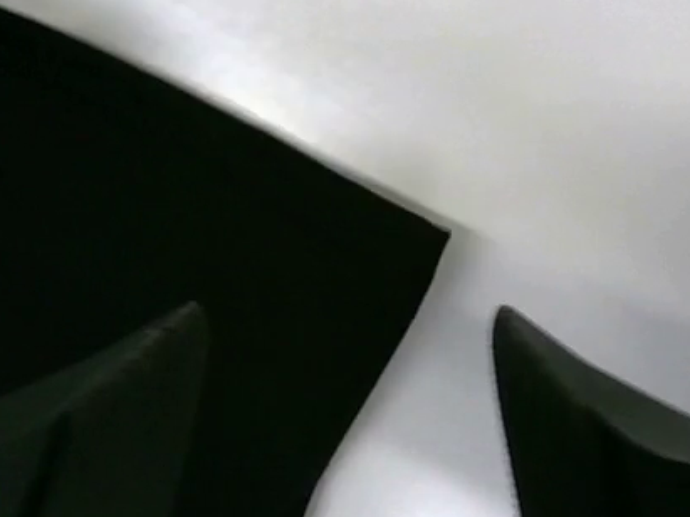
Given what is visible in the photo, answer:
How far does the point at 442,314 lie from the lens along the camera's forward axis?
0.246 metres

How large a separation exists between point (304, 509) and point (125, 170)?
0.148 m

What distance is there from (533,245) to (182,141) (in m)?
0.137

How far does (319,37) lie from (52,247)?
13.1cm

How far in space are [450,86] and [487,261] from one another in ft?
0.214

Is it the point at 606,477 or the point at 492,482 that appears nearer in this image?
the point at 606,477

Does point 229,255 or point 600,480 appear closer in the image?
point 600,480

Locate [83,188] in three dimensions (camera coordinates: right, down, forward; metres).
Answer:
(-0.101, -0.027, 0.256)

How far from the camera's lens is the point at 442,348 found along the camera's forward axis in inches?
9.72

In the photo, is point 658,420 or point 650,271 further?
point 650,271

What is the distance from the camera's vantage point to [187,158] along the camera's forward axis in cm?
25.1

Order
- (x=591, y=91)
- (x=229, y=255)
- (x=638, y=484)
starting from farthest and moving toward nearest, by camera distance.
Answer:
(x=229, y=255) > (x=591, y=91) > (x=638, y=484)

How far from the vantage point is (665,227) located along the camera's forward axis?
0.231 m

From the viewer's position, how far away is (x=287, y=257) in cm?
25.1

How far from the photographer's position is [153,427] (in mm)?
115

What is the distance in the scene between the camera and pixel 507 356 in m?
0.126

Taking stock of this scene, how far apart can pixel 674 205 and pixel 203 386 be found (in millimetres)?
188

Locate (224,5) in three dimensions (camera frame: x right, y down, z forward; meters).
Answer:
(-0.045, -0.095, 0.245)

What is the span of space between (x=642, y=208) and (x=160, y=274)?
18.1 cm

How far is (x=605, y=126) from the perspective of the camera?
0.230 metres

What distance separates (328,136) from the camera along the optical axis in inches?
9.65

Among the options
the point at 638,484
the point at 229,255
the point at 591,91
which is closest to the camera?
the point at 638,484

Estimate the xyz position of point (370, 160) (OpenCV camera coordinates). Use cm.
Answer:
(0.9, -3.7, 24.4)
